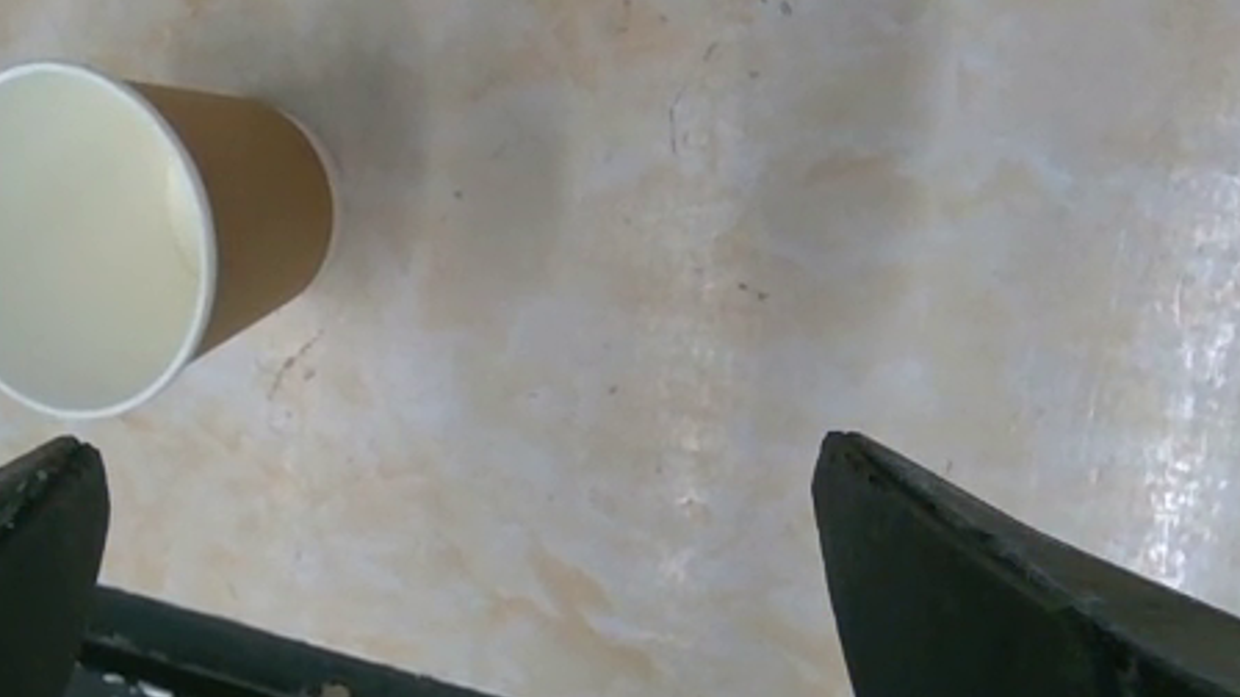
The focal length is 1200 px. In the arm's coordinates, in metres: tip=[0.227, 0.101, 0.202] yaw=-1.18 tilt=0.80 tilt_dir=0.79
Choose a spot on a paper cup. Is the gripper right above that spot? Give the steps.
Paper cup: at (125, 203)
Where the gripper would land: (729, 278)
Error right in the image ≈ -0.181 m
Error up in the image ≈ 0.015 m
Image right, in the arm's axes = (cos(yaw), sin(yaw)) = (cos(-1.18), sin(-1.18)) = (0.381, -0.925)
Image up, in the arm's axes = (-sin(yaw), cos(yaw)) = (0.925, 0.381)
Move = error right × image right + error up × image up = -0.181 × (0.381, -0.925) + 0.015 × (0.925, 0.381) = (-0.055, 0.173) m
New position = tip + move = (0.227, 0.101) + (-0.055, 0.173) = (0.172, 0.274) m
Distance to move = √((-0.055)² + 0.173²) = 0.182 m
Lined up (within 0.02 m)? 0.182 ≥ 0.02, so no
